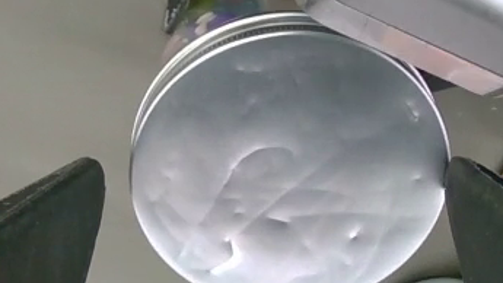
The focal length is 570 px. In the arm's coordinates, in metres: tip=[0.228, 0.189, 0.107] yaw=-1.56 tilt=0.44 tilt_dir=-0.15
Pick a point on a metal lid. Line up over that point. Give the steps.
Metal lid: pixel (292, 150)
Where the gripper would land: (272, 175)
Offset right in the picture ~ 0.004 m
Offset up in the picture ~ 0.008 m
Picture right, in the arm's axes = (cos(yaw), sin(yaw)) = (cos(-1.56), sin(-1.56)) = (0.011, -1.000)
Picture up, in the arm's axes = (-sin(yaw), cos(yaw)) = (1.000, 0.011)
Move = offset right * picture right + offset up * picture up = 0.004 * (0.011, -1.000) + 0.008 * (1.000, 0.011) = (0.008, -0.004) m
Target = tip + move = (0.228, 0.189) + (0.008, -0.004) = (0.236, 0.185) m
Length of the move = sqrt(0.008**2 + (-0.004)**2) = 0.009 m
Lined up before moving (within 0.02 m)? 0.009 < 0.02, so yes
